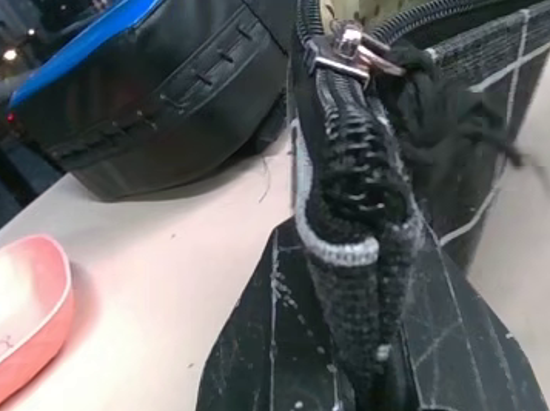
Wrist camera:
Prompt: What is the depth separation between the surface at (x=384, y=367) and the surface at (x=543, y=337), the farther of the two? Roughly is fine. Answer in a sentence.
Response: My estimate is 13 centimetres.

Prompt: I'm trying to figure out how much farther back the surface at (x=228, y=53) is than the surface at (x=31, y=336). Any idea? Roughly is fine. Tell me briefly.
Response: Around 7 centimetres, I think.

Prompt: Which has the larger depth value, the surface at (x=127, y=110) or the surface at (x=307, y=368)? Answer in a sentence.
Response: The surface at (x=127, y=110), it's more distant.

